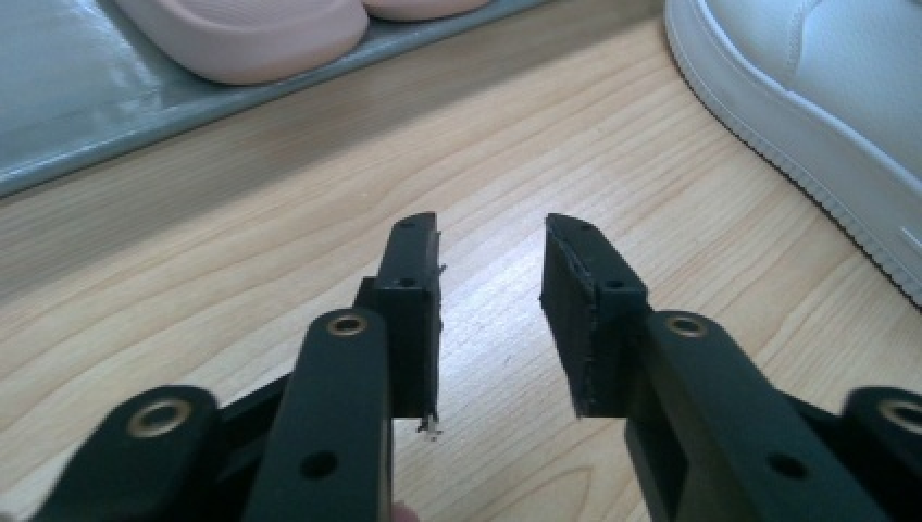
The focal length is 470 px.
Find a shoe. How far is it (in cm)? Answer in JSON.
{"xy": [244, 42], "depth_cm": 18.3}
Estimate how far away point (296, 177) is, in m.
0.192
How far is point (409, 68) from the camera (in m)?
0.237
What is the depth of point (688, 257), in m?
0.197
